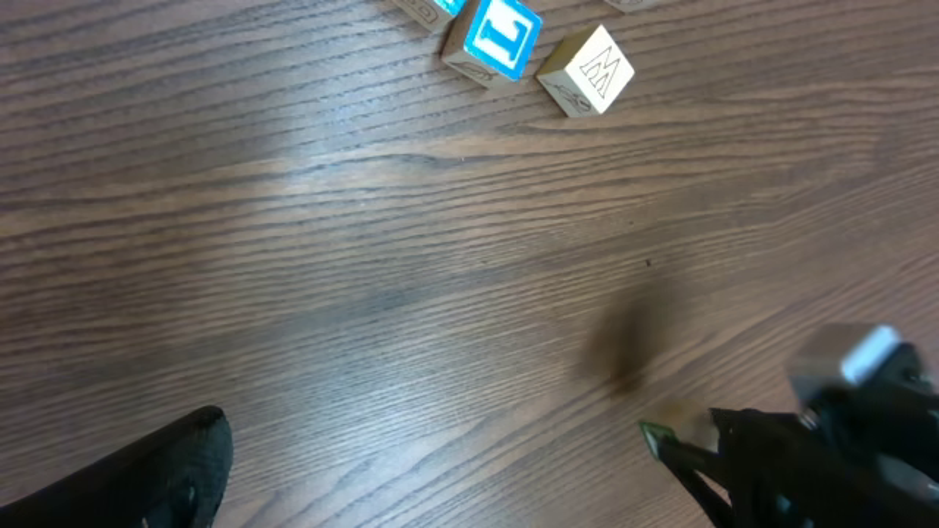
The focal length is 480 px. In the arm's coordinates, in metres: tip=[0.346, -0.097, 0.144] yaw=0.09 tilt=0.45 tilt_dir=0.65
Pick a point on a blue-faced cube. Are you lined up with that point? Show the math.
Blue-faced cube: at (496, 28)
Spot straight below the gripper: (350, 269)
Offset right in the image ≈ 0.061 m
Offset up in the image ≈ 0.108 m
Image right, in the arm's axes = (cos(yaw), sin(yaw)) = (cos(0.09), sin(0.09)) = (0.996, 0.090)
Image up, in the arm's axes = (-sin(yaw), cos(yaw)) = (-0.090, 0.996)
Move = offset right × image right + offset up × image up = 0.061 × (0.996, 0.090) + 0.108 × (-0.090, 0.996) = (0.051, 0.113) m
New position = tip + move = (0.346, -0.097) + (0.051, 0.113) = (0.397, 0.016) m
Distance to move = √(0.051² + 0.113²) = 0.124 m
Lined up (within 0.02 m)? 0.124 ≥ 0.02, so no
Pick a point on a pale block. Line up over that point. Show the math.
Pale block: at (584, 74)
Spot straight below the gripper: (350, 269)
Offset right in the image ≈ 0.108 m
Offset up in the image ≈ 0.093 m
Image right, in the arm's axes = (cos(yaw), sin(yaw)) = (cos(0.09), sin(0.09)) = (0.996, 0.090)
Image up, in the arm's axes = (-sin(yaw), cos(yaw)) = (-0.090, 0.996)
Move = offset right × image right + offset up × image up = 0.108 × (0.996, 0.090) + 0.093 × (-0.090, 0.996) = (0.099, 0.102) m
New position = tip + move = (0.346, -0.097) + (0.099, 0.102) = (0.445, 0.005) m
Distance to move = √(0.099² + 0.102²) = 0.142 m
Lined up before moving (within 0.02 m)? 0.142 ≥ 0.02, so no
